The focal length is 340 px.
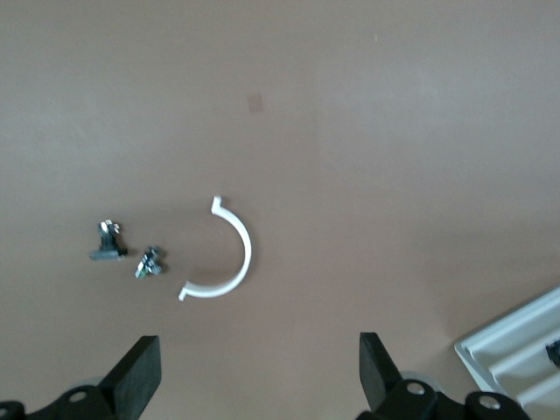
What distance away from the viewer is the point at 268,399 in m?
0.65

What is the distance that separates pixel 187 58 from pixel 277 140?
0.19 m

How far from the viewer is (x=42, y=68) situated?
1.796 feet

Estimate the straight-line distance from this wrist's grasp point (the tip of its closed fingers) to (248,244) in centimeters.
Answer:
42.4

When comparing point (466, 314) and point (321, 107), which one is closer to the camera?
point (321, 107)

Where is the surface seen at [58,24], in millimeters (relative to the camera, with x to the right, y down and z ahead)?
(-357, -300, 535)

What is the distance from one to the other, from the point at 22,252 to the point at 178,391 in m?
0.39

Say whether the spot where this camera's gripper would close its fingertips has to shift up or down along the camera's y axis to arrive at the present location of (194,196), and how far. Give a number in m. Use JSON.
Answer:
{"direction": "up", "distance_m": 0.092}

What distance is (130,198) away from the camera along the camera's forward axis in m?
0.59

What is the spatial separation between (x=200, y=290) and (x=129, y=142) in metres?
0.28

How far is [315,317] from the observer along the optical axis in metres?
0.62

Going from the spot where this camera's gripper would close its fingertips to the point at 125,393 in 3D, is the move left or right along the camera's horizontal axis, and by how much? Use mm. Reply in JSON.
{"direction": "left", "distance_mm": 45}

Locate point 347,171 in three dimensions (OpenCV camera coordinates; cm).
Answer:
(10.9, -7.2, 57.1)

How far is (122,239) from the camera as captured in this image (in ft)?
1.97

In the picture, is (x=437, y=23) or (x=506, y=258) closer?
(x=437, y=23)

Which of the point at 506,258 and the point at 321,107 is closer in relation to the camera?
the point at 321,107

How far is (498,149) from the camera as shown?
55.9 cm

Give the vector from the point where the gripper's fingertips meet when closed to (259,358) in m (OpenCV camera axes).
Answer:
(-0.034, 0.210, 0.474)

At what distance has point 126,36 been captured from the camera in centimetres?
53.7

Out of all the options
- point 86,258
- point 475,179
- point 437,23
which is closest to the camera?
point 437,23

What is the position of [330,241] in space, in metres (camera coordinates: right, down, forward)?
(0.083, 0.049, 0.594)

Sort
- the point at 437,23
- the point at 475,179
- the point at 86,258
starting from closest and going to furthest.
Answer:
the point at 437,23
the point at 475,179
the point at 86,258

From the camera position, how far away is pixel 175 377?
649 mm

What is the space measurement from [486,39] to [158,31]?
51.7cm

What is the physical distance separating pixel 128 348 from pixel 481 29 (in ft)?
2.70

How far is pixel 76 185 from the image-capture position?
0.58 metres

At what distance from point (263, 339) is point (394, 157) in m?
0.40
